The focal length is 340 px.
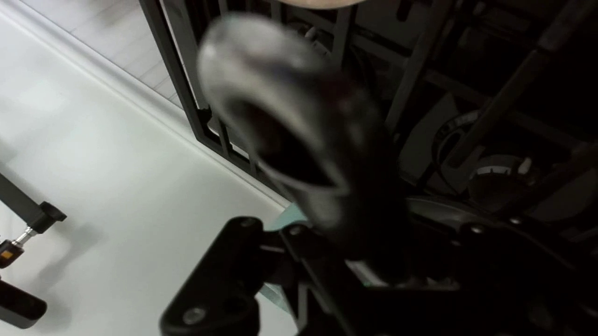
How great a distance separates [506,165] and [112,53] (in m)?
0.785

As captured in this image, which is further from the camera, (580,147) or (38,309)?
(38,309)

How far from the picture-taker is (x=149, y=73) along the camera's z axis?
0.723 metres

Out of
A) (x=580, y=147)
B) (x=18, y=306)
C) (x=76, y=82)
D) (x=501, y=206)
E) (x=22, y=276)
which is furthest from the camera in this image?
(x=76, y=82)

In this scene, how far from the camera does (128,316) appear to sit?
49.6 cm

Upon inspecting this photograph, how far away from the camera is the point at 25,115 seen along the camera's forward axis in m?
0.657

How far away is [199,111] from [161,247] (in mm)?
231

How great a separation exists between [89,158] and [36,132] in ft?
0.406

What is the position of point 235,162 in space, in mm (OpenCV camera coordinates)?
(-98, -10, 511)

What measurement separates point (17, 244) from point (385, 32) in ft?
1.798

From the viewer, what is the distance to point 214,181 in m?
0.616

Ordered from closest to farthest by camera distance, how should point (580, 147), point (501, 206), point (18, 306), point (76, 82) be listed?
point (580, 147) < point (501, 206) < point (18, 306) < point (76, 82)

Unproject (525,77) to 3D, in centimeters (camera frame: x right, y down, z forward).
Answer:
(11.7, -4.8, 18.0)

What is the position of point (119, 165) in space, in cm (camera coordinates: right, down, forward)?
(-32.8, -0.7, 61.8)

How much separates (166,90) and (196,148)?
15.4cm

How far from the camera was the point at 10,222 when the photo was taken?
1.782ft

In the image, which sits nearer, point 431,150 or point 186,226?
point 431,150

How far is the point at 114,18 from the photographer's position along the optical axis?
2.619 feet

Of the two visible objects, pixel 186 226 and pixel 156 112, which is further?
pixel 156 112

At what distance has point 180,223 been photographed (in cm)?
57.0

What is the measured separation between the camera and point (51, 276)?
0.518m

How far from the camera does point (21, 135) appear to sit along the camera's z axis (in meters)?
0.634

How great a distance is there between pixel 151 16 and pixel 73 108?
0.445 metres
